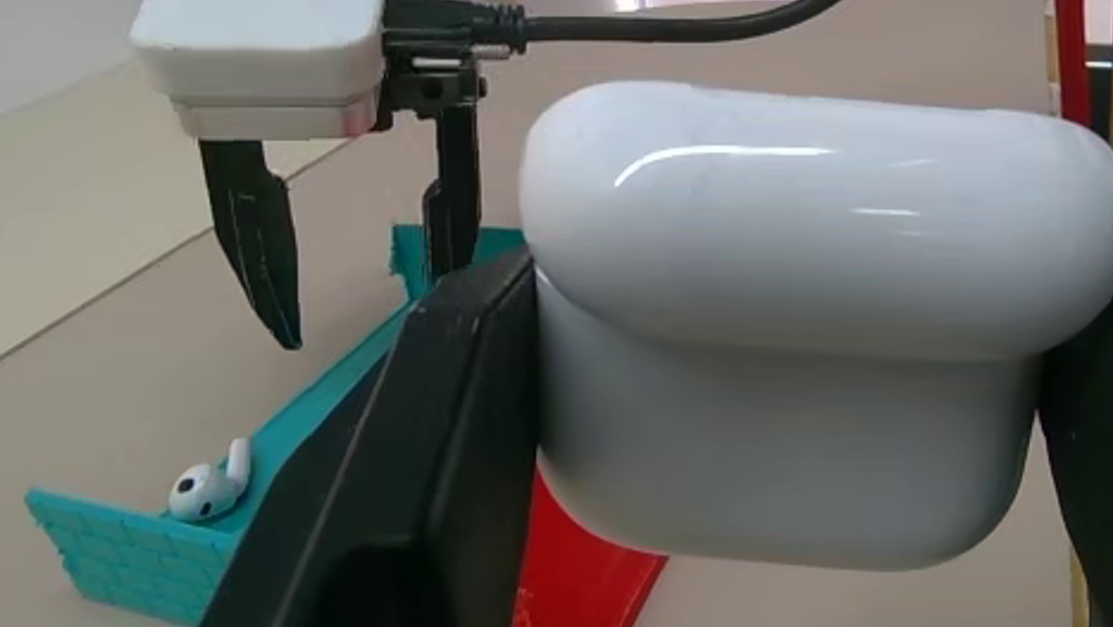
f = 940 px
* **required jaw opening for the white case:** 4.5 cm
